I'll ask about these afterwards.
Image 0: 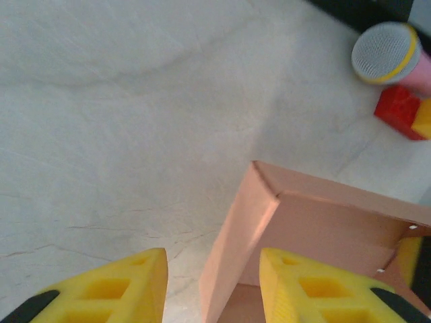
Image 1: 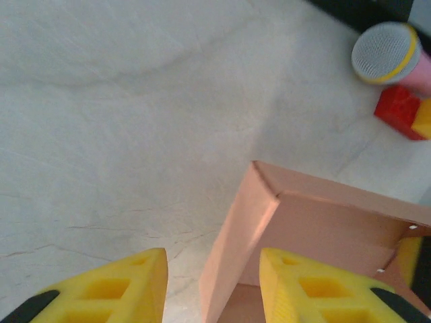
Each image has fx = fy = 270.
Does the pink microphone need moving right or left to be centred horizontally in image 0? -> Left
